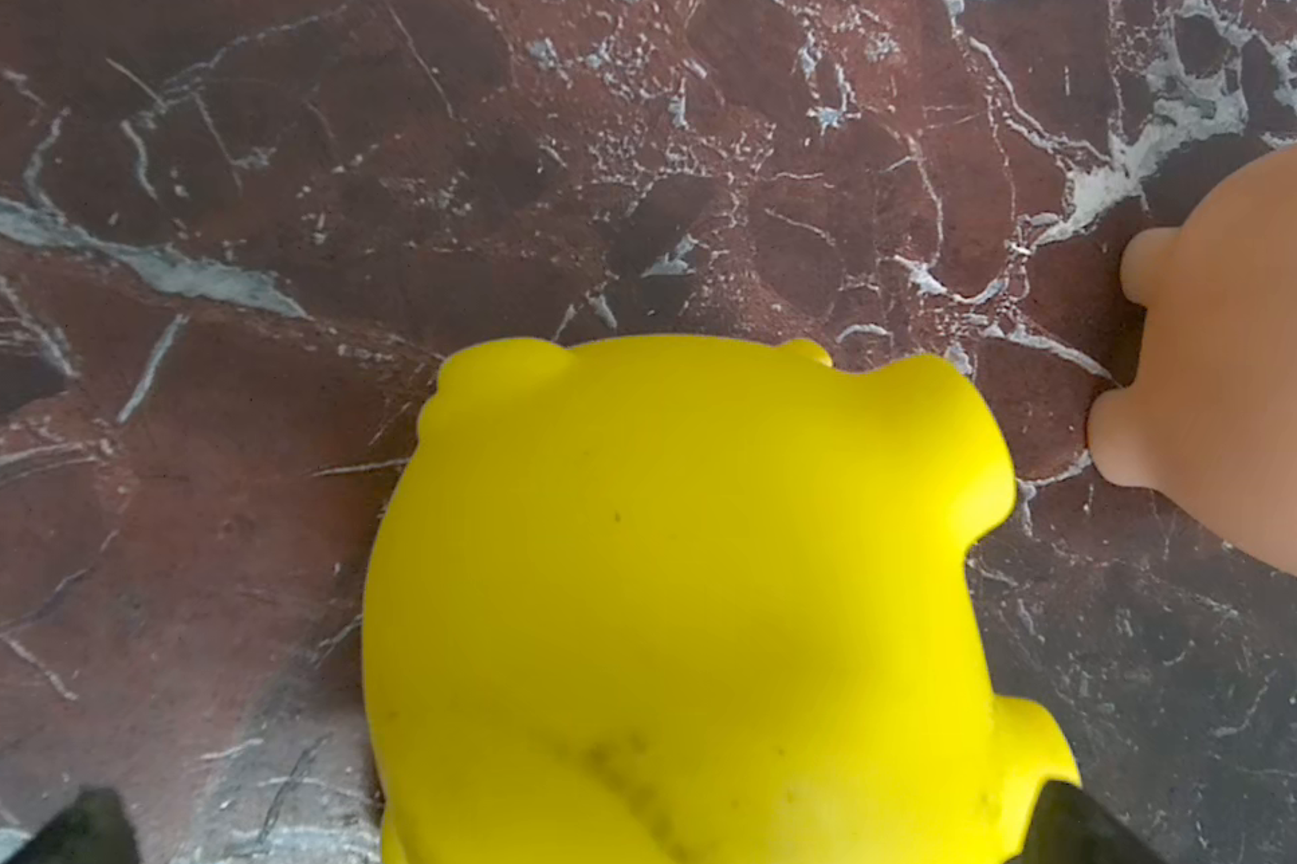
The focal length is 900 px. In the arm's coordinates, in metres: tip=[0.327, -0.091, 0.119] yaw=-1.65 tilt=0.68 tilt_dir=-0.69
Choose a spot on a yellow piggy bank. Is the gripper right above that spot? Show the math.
Yellow piggy bank: pixel (682, 624)
Where the gripper would land: (484, 730)
Error right in the image ≈ 0.022 m
Error up in the image ≈ 0.014 m
Image right, in the arm's axes = (cos(yaw), sin(yaw)) = (cos(-1.65), sin(-1.65)) = (-0.079, -0.997)
Image up, in the arm's axes = (-sin(yaw), cos(yaw)) = (0.997, -0.079)
Move = error right × image right + error up × image up = 0.022 × (-0.079, -0.997) + 0.014 × (0.997, -0.079) = (0.012, -0.023) m
Goal = tip + move = (0.327, -0.091) + (0.012, -0.023) = (0.339, -0.114) m
Distance to move = √(0.012² + (-0.023)²) = 0.026 m
Lined up (within 0.02 m)? 0.026 ≥ 0.02, so no
